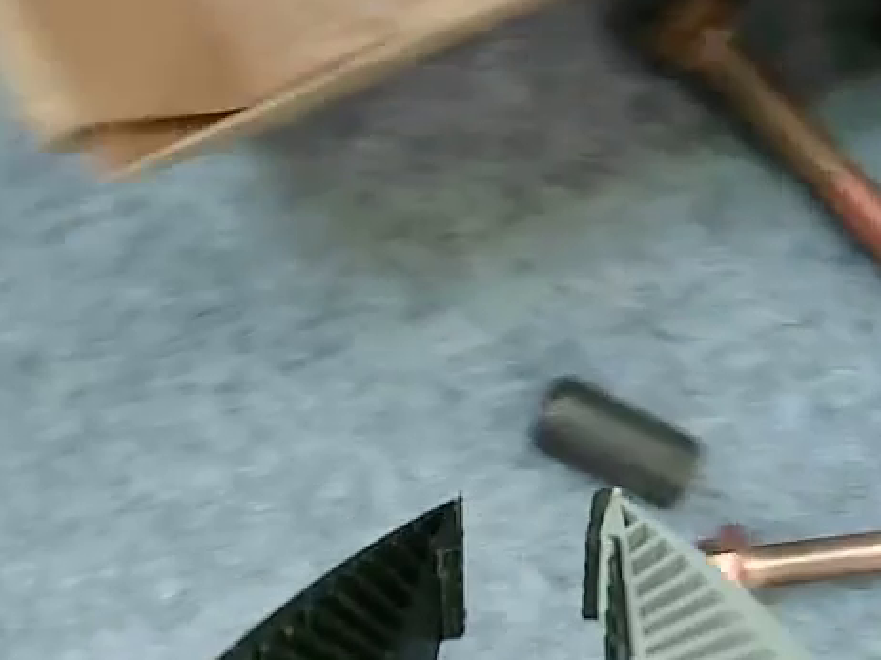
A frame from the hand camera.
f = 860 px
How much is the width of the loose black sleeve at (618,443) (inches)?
About 0.6 inches.
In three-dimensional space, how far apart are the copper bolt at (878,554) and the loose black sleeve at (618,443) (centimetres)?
Looks like 6.5 centimetres.
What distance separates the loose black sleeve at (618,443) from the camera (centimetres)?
Looks like 17.4 centimetres.
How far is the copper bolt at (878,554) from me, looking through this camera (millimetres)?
Looks like 188 millimetres.
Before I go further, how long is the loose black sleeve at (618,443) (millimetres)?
Around 34 millimetres long.
